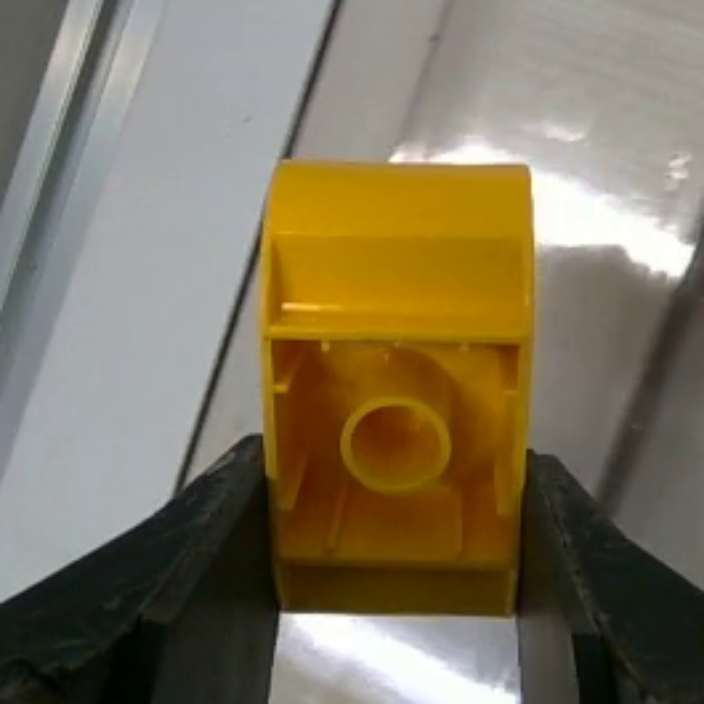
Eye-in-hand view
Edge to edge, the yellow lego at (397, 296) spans 3.1 cm.
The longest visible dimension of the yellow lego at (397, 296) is 5.7 cm.
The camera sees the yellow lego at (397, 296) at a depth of 12.2 cm.
